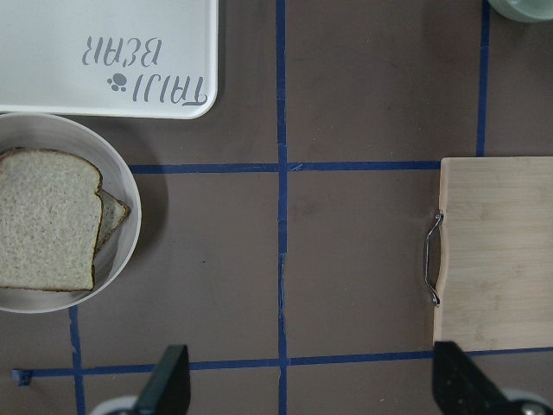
From the wrist cam's viewpoint, getting the tool on the bread seen at 50,202 means going up.
The remaining forward travel before the fingers are even with the bread seen at 50,202 is 25.1 cm.
The lateral shift required before the jaws line up with the bread seen at 50,202 is 24.4 cm to the left.
